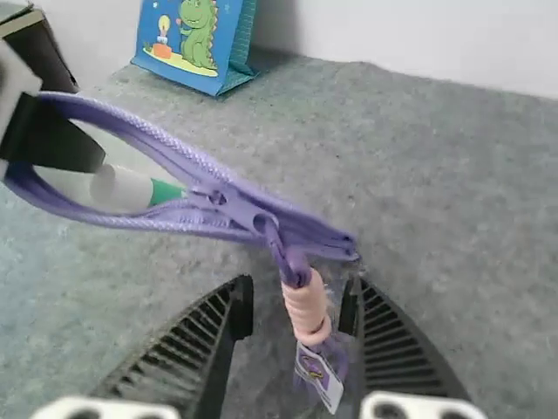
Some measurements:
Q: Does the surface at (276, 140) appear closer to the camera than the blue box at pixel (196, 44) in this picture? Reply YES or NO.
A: YES
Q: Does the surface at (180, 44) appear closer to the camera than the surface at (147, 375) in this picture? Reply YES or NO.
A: NO
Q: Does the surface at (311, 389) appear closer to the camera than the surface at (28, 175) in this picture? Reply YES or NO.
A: NO
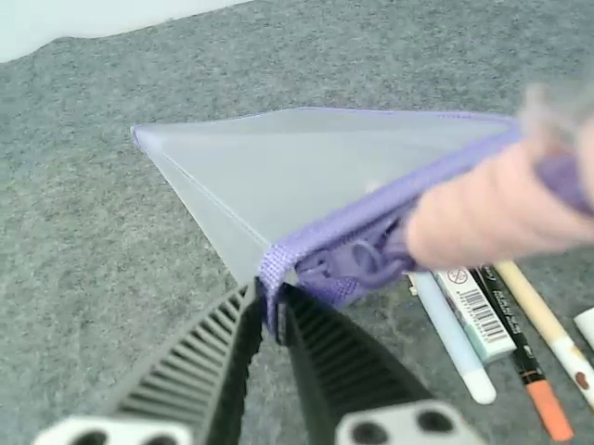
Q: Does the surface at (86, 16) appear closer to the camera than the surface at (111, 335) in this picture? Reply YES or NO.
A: NO
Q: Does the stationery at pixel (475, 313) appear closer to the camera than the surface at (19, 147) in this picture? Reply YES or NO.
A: YES
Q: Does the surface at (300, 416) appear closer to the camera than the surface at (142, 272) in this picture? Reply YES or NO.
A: YES
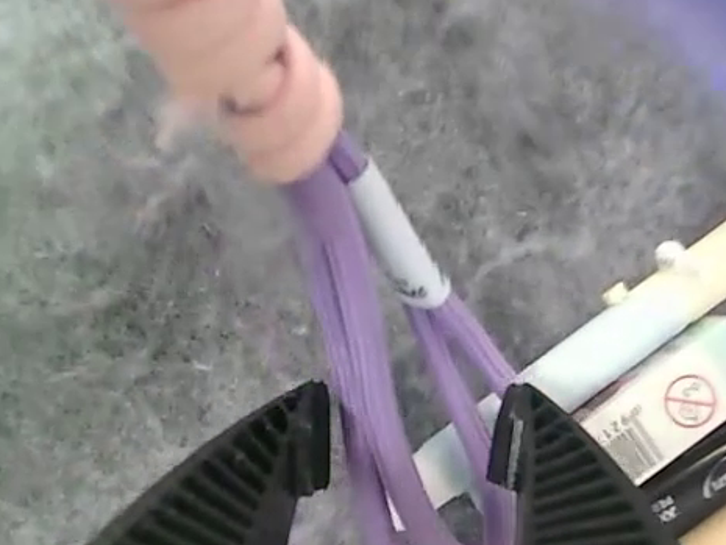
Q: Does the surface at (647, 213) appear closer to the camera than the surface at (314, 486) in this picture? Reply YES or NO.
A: NO
